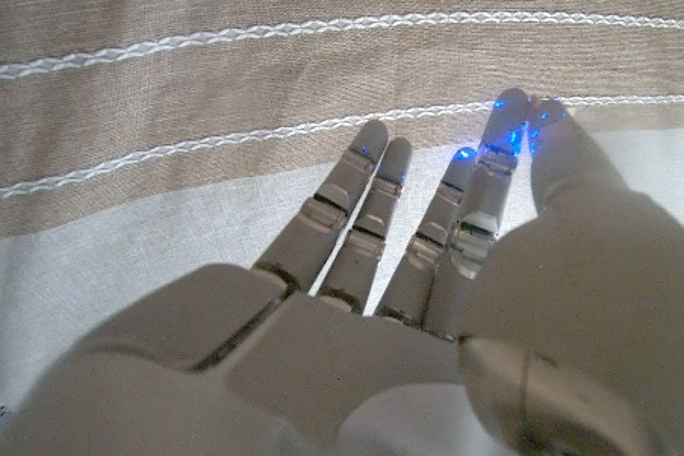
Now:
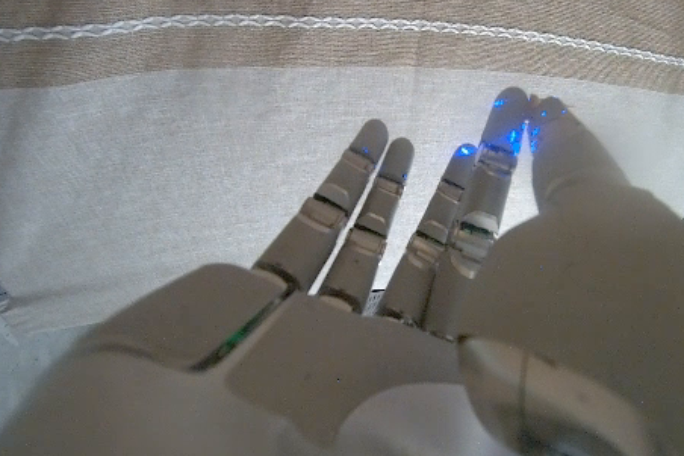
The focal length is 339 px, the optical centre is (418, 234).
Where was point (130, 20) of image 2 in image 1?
[111, 160]
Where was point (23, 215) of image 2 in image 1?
[26, 347]
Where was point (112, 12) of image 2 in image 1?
[92, 157]
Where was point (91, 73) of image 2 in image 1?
[78, 212]
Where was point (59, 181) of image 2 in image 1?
[58, 310]
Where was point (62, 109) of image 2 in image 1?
[54, 248]
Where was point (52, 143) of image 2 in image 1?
[48, 279]
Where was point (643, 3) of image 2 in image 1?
[621, 54]
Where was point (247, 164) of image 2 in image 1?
hidden
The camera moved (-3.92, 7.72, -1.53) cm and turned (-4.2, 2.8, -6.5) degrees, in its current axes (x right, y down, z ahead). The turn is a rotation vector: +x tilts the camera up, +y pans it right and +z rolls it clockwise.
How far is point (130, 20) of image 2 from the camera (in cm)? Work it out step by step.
Match in image 1: (111, 160)
Lens distortion: small, but non-square pixels can throw off triangulation
Estimated depth ~ 39.6 cm
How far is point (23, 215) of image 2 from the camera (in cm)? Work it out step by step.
Match in image 1: (26, 347)
Lens distortion: small, but non-square pixels can throw off triangulation
Estimated depth ~ 50.9 cm
